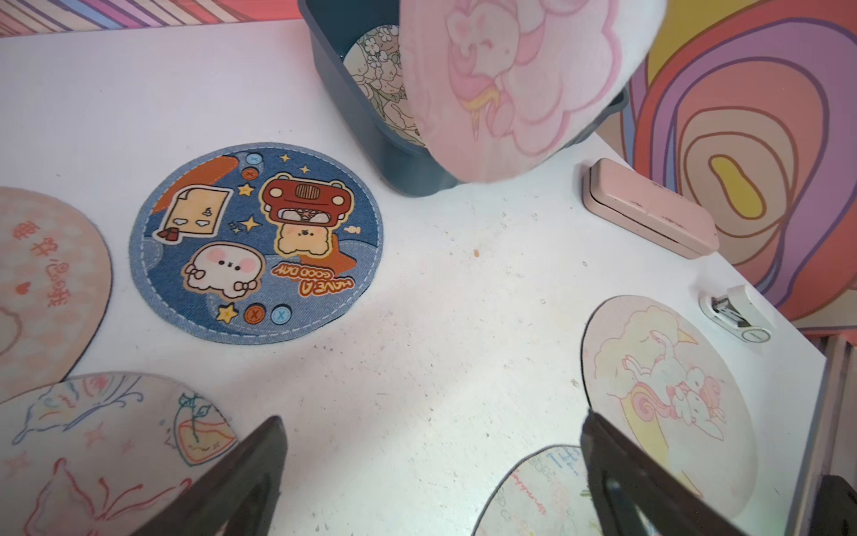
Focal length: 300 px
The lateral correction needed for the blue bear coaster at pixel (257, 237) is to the left.
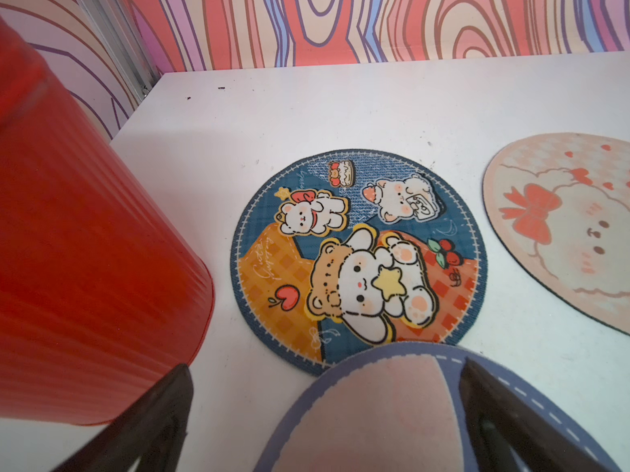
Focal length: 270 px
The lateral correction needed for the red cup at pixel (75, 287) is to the left.
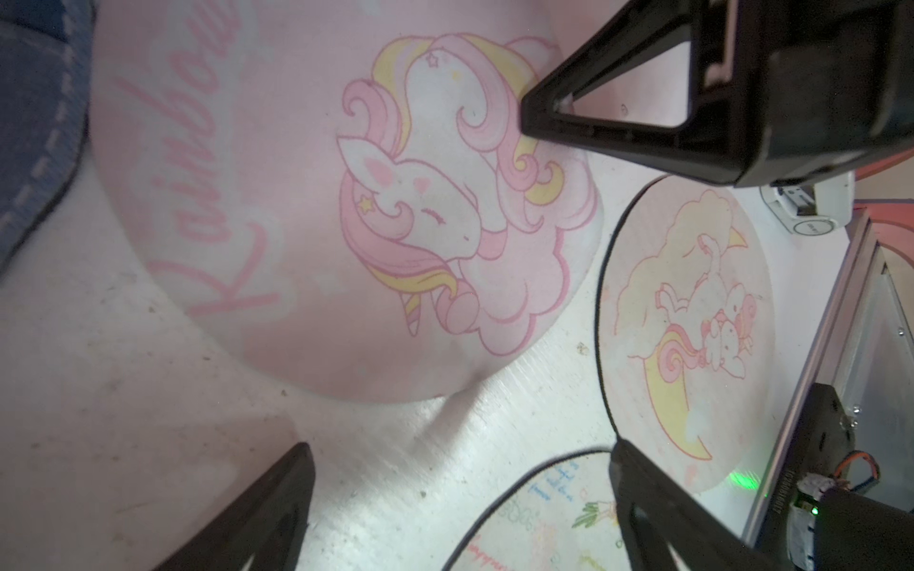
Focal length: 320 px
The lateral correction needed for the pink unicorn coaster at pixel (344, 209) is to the left.
